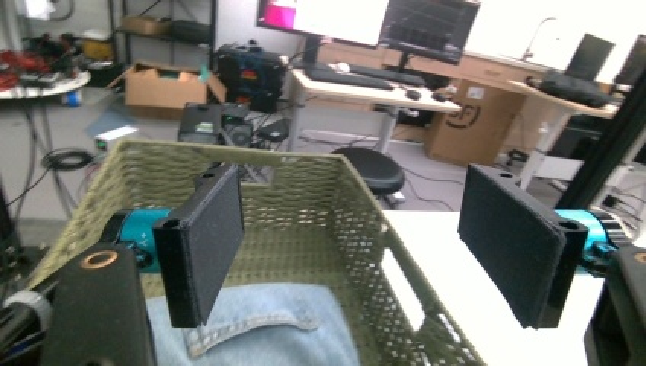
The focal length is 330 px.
Along the viewing direction, how far away is the jeans at x=267, y=327?
Approximately 0.31 meters.
Tell me the distance from the viewpoint to the spot at pixel x=514, y=23.
Depth: 3.08 meters.
How far does the spot at pixel x=626, y=98 lie from the point of view of this shot?
Its depth is about 1.21 meters.
How far apart, point to point, are the jeans at x=267, y=327 and the spot at pixel x=268, y=237?
Straight line: 0.15 meters.
I want to know how far the spot at pixel x=61, y=159 is from the camera.
Depth: 1.68 meters.
What depth does the camera see the spot at pixel x=247, y=334 at?
Around 0.30 meters.
In terms of distance from the camera, does the spot at pixel x=268, y=237 exceed the spot at pixel x=399, y=28? Write 1 for yes and 0 for no.
0
